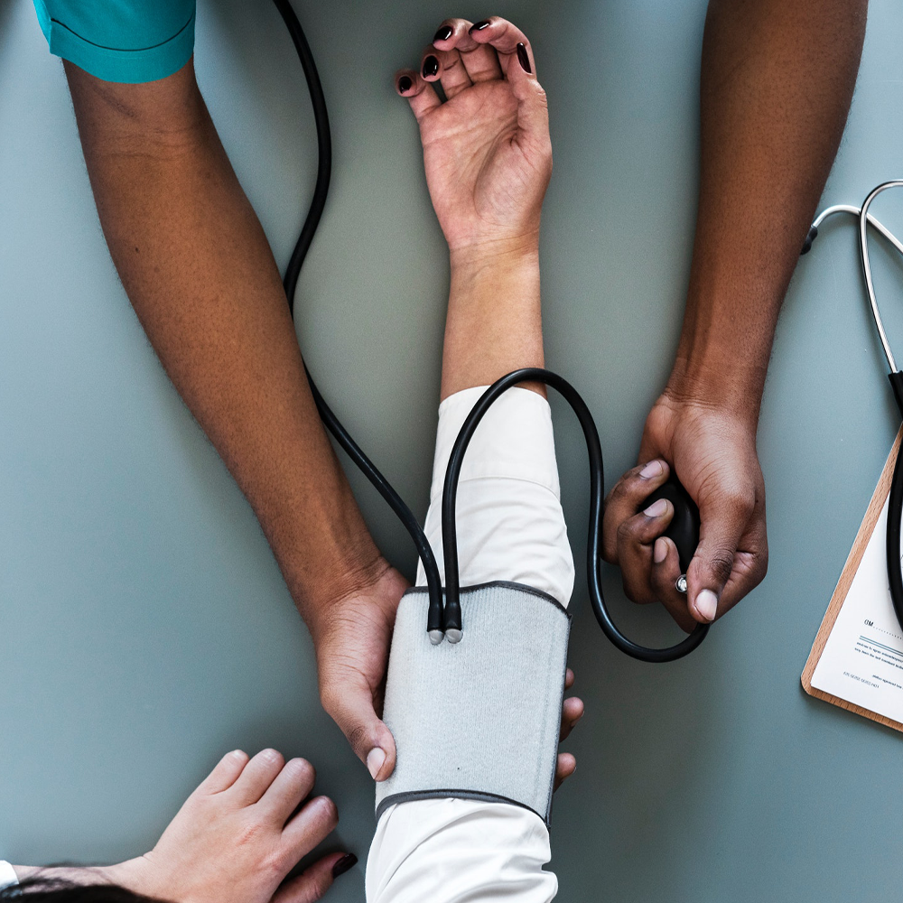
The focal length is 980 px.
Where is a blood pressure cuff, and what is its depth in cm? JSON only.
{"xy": [478, 699], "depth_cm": 58.1}
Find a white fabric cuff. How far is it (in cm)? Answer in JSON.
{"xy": [498, 440], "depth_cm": 66.6}
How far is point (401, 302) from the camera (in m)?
0.746
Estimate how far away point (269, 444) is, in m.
0.699
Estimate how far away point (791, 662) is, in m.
0.728
